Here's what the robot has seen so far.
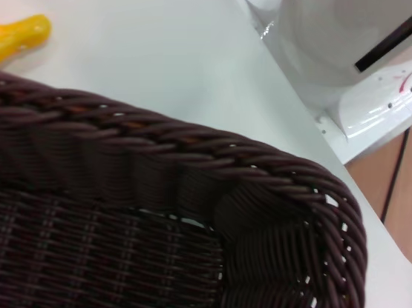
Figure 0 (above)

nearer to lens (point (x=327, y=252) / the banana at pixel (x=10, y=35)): point (x=327, y=252)
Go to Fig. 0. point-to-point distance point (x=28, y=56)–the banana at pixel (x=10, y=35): 1.7 cm
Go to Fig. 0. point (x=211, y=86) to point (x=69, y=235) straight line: 11.9 cm
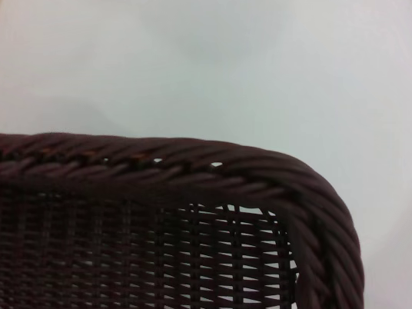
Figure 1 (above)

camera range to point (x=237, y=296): 23.6 cm
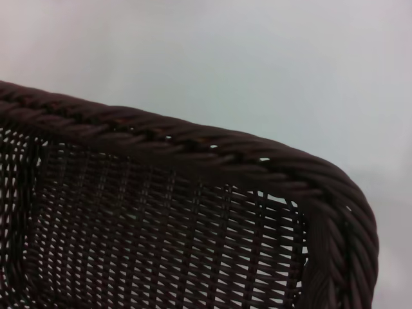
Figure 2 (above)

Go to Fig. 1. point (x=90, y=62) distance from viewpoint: 30.1 cm
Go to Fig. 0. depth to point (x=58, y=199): 24.4 cm
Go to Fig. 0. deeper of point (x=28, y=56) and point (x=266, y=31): point (x=266, y=31)
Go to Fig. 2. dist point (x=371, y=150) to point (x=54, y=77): 25.3 cm
